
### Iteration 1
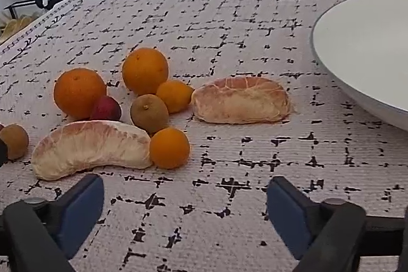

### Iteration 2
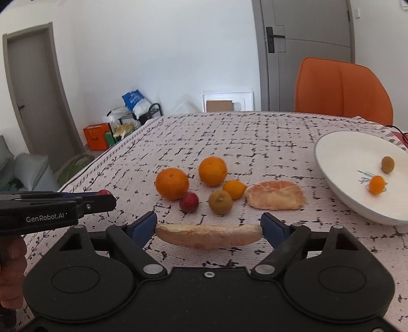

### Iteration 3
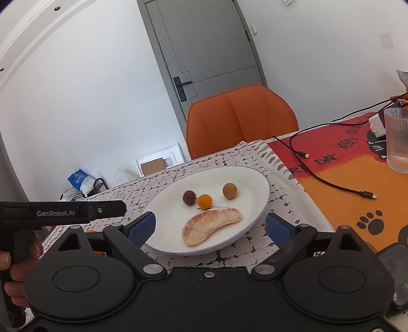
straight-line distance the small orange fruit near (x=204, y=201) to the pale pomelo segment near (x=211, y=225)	2.2 inches.
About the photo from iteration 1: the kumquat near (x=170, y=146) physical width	1.0 inches.
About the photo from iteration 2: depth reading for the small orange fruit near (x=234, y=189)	8.7 inches.
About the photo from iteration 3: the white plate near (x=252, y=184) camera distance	11.7 inches.
